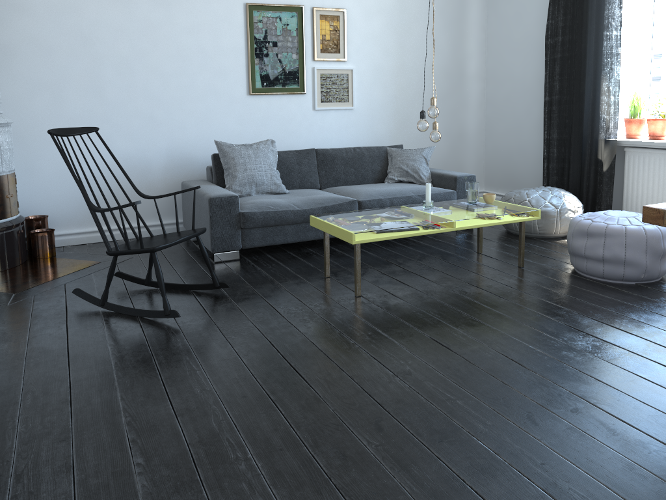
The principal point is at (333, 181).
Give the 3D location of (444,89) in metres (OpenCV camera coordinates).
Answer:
(1.20, -0.99, 6.17)

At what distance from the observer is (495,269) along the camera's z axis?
3.84 m

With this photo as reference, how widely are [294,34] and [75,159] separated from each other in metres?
2.23

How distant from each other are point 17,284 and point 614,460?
11.4 ft

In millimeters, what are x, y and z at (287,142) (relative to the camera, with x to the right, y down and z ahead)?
(-431, -375, 5462)

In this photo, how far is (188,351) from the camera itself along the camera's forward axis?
262cm

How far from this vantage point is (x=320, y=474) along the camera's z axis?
1.73 m

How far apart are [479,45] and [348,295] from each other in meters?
3.96

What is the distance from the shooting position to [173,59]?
4.93 metres

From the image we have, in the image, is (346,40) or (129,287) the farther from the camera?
(346,40)

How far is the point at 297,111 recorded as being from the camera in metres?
5.47

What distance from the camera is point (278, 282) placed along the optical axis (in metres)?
3.63

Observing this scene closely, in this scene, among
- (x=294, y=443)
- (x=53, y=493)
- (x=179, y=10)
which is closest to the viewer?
(x=53, y=493)

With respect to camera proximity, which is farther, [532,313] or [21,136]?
[21,136]

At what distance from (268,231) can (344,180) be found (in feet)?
4.04

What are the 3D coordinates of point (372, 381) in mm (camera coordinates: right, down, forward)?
(159, 804, 2310)

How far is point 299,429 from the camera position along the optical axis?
1.97m

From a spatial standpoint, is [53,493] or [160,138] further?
[160,138]

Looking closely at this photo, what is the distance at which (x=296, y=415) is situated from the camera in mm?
2061

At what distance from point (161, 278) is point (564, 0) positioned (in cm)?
426

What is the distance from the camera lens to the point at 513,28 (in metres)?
5.96

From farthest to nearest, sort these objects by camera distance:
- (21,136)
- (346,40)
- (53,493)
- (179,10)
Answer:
(346,40) → (179,10) → (21,136) → (53,493)

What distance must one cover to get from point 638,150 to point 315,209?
9.07 ft
